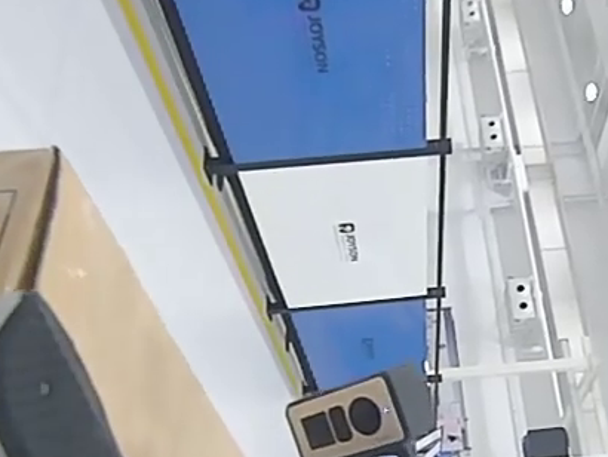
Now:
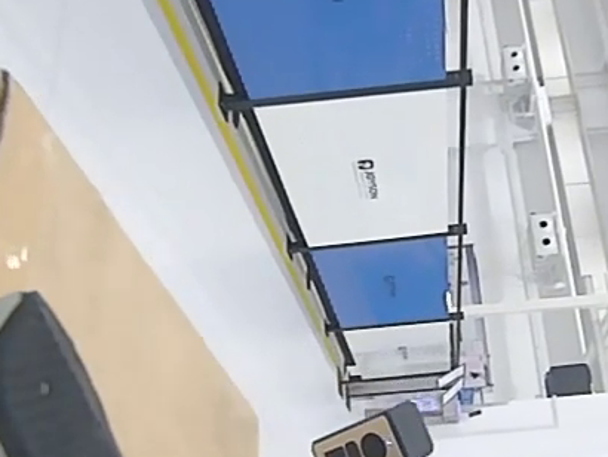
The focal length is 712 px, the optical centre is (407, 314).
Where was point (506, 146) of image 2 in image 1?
[484, 211]
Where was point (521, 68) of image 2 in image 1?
[498, 137]
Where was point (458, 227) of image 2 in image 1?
[437, 290]
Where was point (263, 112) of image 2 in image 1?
[247, 175]
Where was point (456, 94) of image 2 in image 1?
[435, 161]
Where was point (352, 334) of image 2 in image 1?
hidden
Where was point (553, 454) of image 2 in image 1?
out of view
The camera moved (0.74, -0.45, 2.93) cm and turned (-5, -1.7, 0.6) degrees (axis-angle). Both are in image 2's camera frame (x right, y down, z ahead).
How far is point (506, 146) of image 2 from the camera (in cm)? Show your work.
Match in image 1: (484, 211)
Lens distortion: small
With the camera's turn undone = (484, 211) rotated by (5, 1.7, -0.6) degrees = (505, 145)
Shift in x = 505 - 506 = -1 px, too small to triangulate
Depth by eye ≈ 731.1 cm
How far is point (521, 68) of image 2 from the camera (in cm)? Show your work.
Match in image 1: (498, 137)
Lens distortion: small
With the camera's turn undone = (498, 137) rotated by (5, 1.7, -0.6) degrees = (520, 67)
Shift in x = 520 - 521 = -1 px, too small to triangulate
Depth by eye ≈ 725.2 cm
